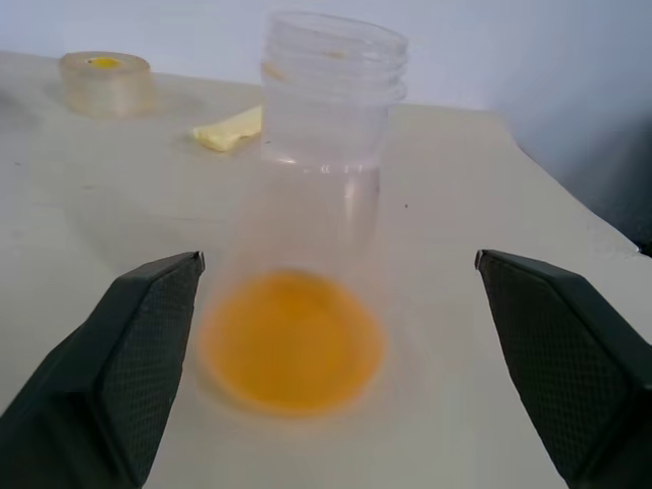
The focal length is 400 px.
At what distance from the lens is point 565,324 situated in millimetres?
68

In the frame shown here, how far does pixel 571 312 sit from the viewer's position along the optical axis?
0.221ft

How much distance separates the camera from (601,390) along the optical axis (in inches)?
2.40

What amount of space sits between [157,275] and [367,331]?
17.1cm

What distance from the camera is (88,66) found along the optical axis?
1.524 feet

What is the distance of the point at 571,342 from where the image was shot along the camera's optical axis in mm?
67

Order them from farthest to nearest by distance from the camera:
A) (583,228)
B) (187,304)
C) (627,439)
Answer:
(583,228), (187,304), (627,439)

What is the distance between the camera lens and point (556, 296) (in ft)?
0.23

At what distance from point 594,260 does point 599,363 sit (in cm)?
34.3

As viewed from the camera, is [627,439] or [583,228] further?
[583,228]

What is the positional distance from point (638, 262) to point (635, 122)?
0.63 m

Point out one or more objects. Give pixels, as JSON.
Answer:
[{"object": "clear tapered cup", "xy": [331, 132]}]

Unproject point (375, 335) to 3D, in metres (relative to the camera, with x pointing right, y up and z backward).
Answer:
(0.032, -0.053, -0.230)

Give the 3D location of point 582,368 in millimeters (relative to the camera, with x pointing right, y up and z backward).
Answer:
(43, -20, -65)

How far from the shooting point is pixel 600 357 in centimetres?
6.1

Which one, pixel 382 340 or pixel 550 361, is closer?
pixel 550 361

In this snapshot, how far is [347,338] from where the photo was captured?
225 mm

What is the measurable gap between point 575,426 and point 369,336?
6.49 inches
